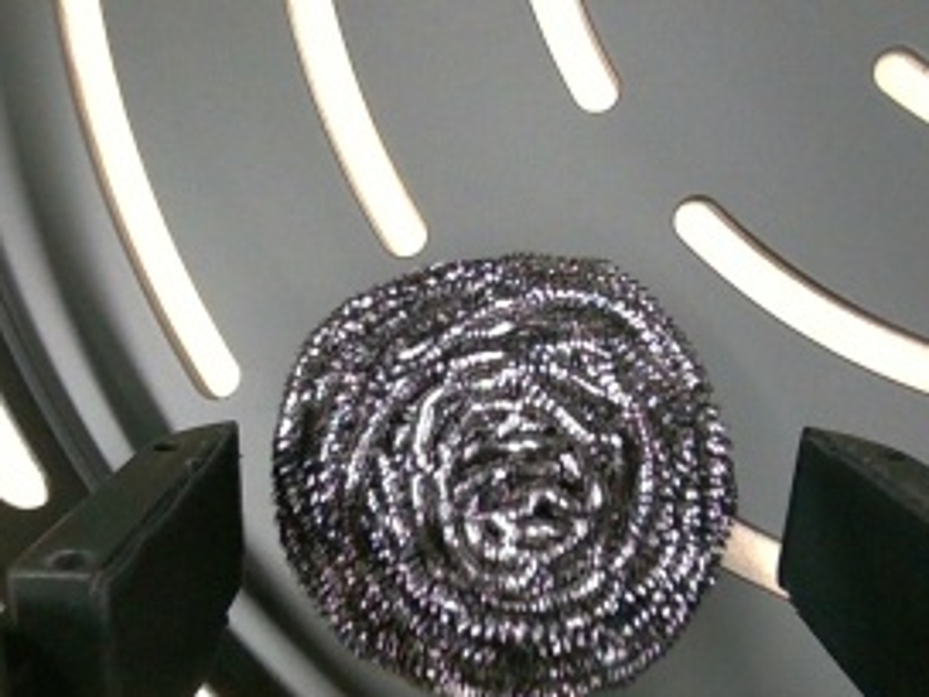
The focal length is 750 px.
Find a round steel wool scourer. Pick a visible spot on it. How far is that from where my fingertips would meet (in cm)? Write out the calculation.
Where the fingertips would meet: at (498, 452), depth ≈ 11.2 cm
Round steel wool scourer: at (507, 490), depth ≈ 8.8 cm
Ahead = object depth - fingertip depth = 8.8 - 11.2 = -2.4 cm
Right of the fingertips ≈ -0.1 cm
Down from the fingertips ≈ 0.3 cm
Straight-line distance = √(ahead² + right² + down²) = √((-2.4)² + (-0.1)² + 0.3²) = 2.4 cm
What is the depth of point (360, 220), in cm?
12.9
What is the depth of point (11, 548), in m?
0.10
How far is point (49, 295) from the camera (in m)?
0.13
